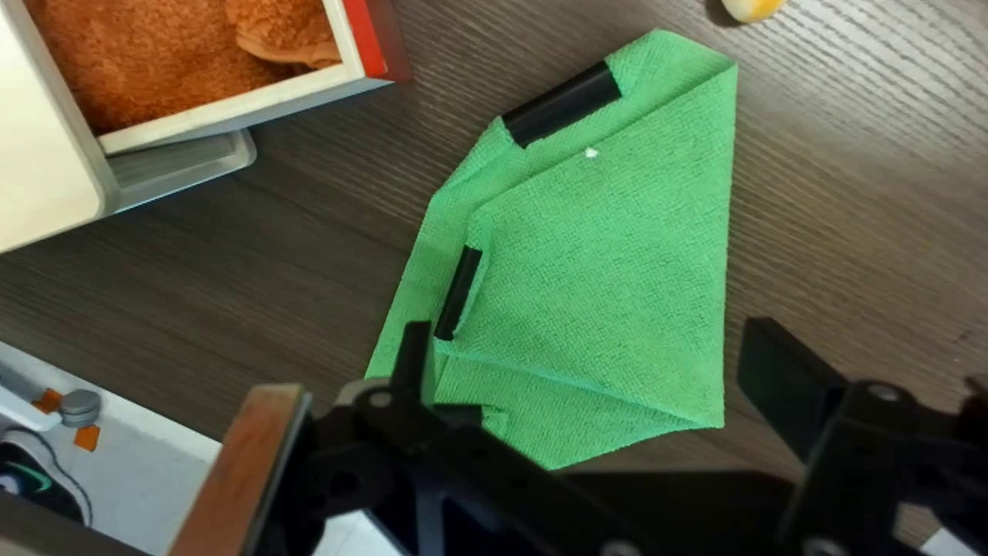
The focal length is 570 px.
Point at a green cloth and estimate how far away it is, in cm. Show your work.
Position in the image: (584, 350)
Edges: (416, 242), (726, 254)
Apparent size = √((726 - 416)² + (254 - 242)²) = 310 px
Physical size ≈ 15.4 cm
Distance from the camera = focal length · physical size / apparent size = 570 · 15.4 / 310 = 28.3 cm
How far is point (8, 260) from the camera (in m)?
0.320
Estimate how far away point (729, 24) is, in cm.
24.7
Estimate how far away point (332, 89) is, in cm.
19.5
